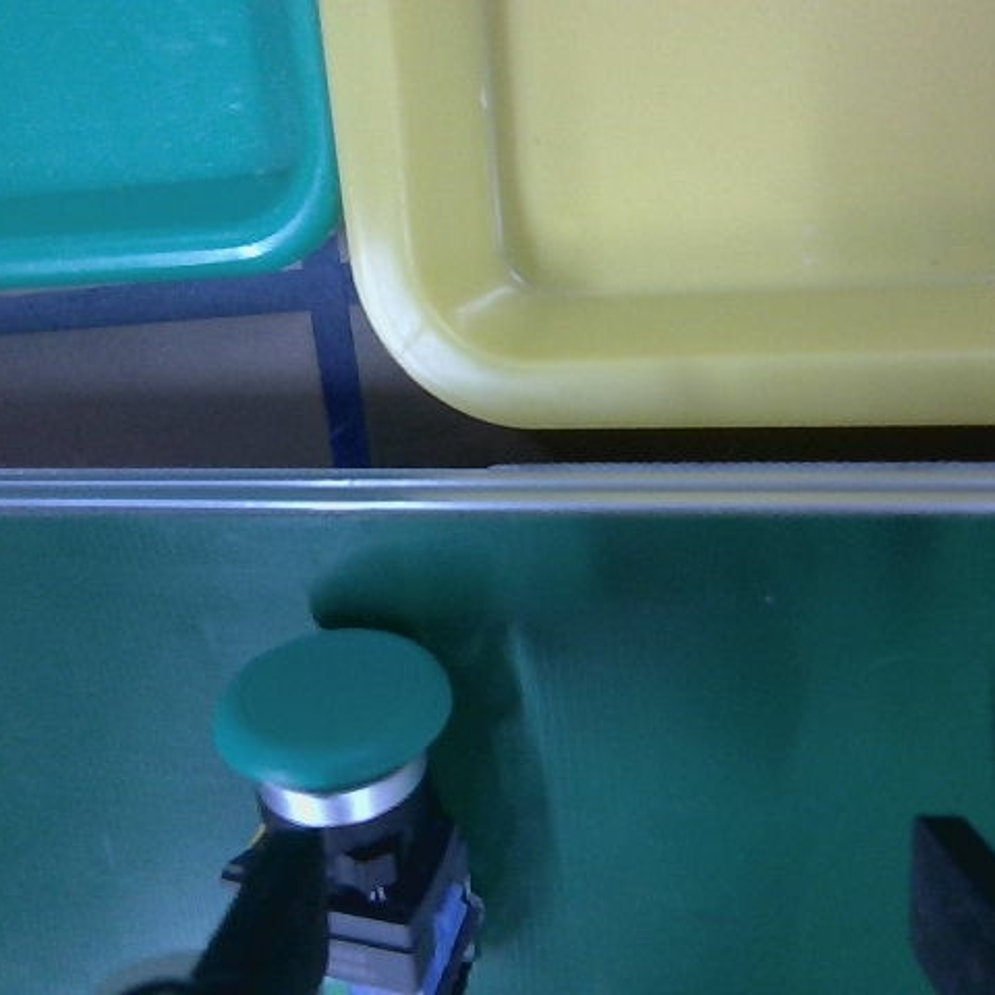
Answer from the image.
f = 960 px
For the fingertips to meet the green button, what sideways, vertical and forward/back shift is required? Answer in mm.
Answer:
47 millimetres to the left; 21 millimetres up; 5 millimetres forward.
